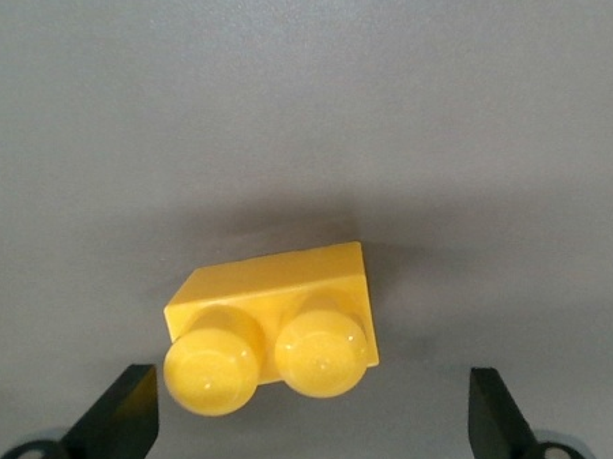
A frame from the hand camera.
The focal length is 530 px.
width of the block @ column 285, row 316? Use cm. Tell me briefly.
The width of the block @ column 285, row 316 is 5.8 centimeters.

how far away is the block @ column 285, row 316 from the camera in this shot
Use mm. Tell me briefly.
Measured from the camera, the block @ column 285, row 316 is 154 millimeters away.

